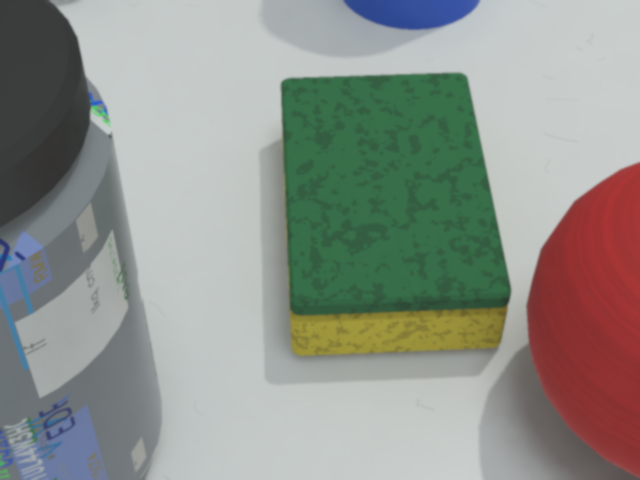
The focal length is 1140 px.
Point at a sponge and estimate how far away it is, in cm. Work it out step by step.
Location: (389, 216)
Opposite edges: (286, 217), (494, 208)
Size in the image = √((494 − 286)² + (217 − 208)²) = 208 px
Physical size ≈ 5.6 cm
Distance from the camera = focal length × physical size ÷ size in the image = 1140 × 5.6 ÷ 208 = 30.7 cm
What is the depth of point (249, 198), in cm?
34.3
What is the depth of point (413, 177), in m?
0.315
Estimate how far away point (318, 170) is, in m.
0.317
